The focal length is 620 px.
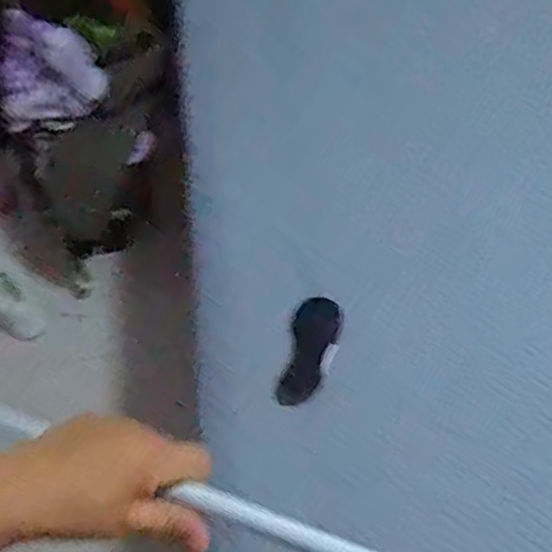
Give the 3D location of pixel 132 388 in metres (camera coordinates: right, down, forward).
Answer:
(-0.420, 0.335, 1.816)

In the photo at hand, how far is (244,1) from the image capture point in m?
1.435

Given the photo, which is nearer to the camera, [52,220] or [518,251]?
[518,251]

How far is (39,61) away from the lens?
151.9cm

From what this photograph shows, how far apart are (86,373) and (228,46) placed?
96.9 centimetres

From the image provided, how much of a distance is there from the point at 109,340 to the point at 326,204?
2.902ft

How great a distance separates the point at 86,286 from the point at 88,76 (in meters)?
0.522

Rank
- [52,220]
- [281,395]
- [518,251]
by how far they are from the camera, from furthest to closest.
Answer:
[52,220]
[518,251]
[281,395]

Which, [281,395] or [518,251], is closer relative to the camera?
[281,395]

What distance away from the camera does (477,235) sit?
3.869 ft

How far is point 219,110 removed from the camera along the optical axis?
1.313 meters

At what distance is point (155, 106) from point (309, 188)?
597mm

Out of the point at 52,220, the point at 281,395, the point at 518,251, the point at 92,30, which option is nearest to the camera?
the point at 281,395

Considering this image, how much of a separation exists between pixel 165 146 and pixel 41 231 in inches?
15.93

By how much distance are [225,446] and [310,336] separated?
231mm

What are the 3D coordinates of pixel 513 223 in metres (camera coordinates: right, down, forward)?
(0.438, -0.092, 1.163)

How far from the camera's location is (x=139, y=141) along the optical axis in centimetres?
164.8

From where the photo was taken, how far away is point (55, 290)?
1744 millimetres

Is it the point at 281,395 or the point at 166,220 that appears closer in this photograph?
the point at 281,395

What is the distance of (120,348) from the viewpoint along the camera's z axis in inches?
71.00

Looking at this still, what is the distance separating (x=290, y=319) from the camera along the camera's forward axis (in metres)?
1.049

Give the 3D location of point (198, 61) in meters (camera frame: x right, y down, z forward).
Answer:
(-0.156, -0.423, 1.384)

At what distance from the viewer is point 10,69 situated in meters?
1.525
